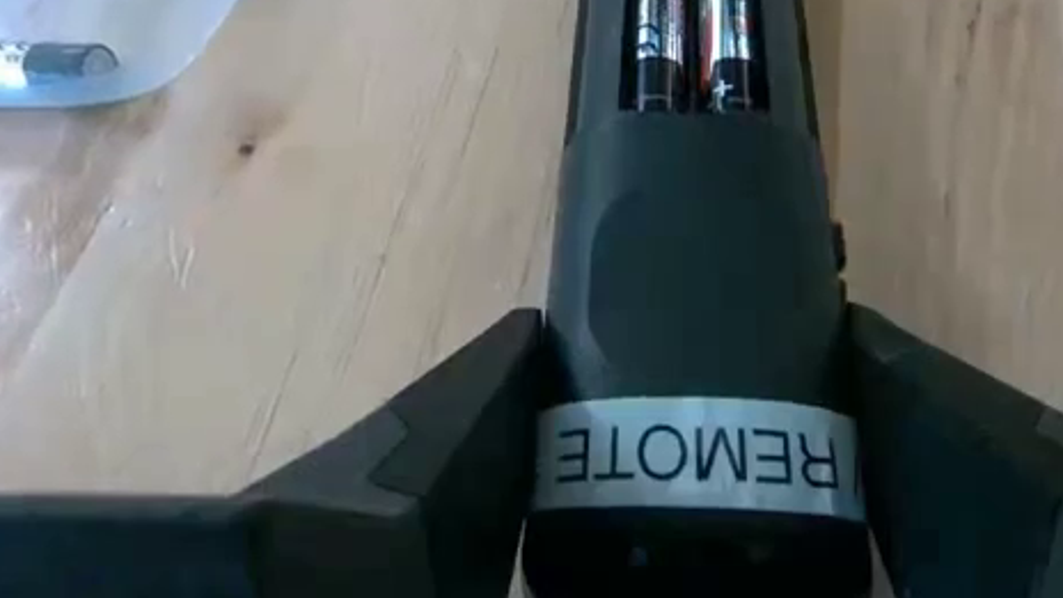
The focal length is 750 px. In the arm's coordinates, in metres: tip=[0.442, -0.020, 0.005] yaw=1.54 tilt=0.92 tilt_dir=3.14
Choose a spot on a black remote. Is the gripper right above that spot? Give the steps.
Black remote: pixel (693, 209)
Spot straight below the gripper: (683, 343)
Error right in the image ≈ 0.001 m
Error up in the image ≈ 0.011 m
Image right, in the arm's axes = (cos(yaw), sin(yaw)) = (cos(1.54), sin(1.54)) = (0.031, 1.000)
Image up, in the arm's axes = (-sin(yaw), cos(yaw)) = (-1.000, 0.031)
Move = error right · image right + error up · image up = 0.001 · (0.031, 1.000) + 0.011 · (-1.000, 0.031) = (-0.011, 0.001) m
Goal = tip + move = (0.442, -0.020) + (-0.011, 0.001) = (0.431, -0.019) m
Distance to move = √((-0.011)² + 0.001²) = 0.011 m
Lined up (within 0.02 m)? 0.011 < 0.02, so yes
